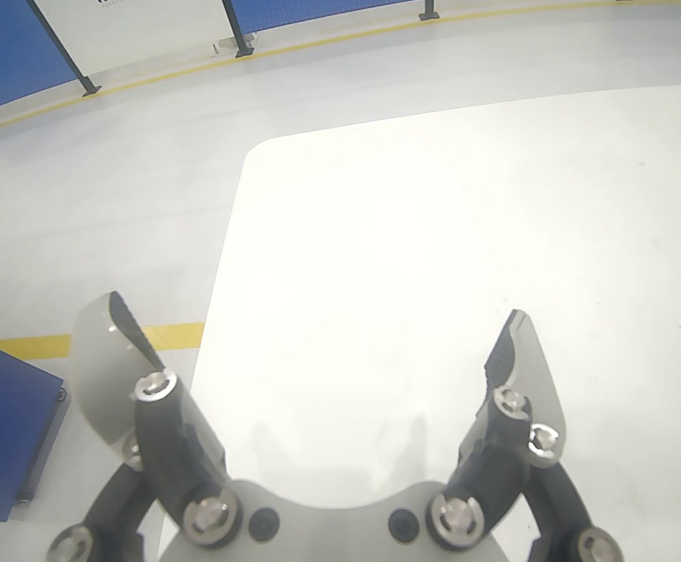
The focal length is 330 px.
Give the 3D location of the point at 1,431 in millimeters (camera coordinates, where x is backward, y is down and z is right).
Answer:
(-824, 416, -948)

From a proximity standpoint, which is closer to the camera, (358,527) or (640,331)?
(358,527)

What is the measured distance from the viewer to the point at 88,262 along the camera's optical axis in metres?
1.54

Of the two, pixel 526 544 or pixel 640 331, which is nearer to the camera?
pixel 526 544

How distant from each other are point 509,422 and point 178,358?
1277 millimetres

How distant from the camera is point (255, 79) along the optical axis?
7.912ft

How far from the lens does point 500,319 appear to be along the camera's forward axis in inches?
11.81

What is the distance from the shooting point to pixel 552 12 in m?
2.28

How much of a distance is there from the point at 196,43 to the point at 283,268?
3.18 m

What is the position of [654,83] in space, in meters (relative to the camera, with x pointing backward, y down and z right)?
(-1.643, -1.047, 1.658)

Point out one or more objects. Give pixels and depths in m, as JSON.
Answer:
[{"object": "pale silver base plate", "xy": [323, 554], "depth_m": 0.054}]

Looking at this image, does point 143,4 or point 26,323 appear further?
point 143,4

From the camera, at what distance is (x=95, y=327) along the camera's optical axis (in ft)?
0.28

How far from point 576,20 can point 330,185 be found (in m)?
2.87

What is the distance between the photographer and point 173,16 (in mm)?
2483

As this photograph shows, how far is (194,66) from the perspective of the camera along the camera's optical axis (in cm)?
277.4

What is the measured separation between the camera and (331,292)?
0.35m

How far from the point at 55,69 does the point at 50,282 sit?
229.1cm
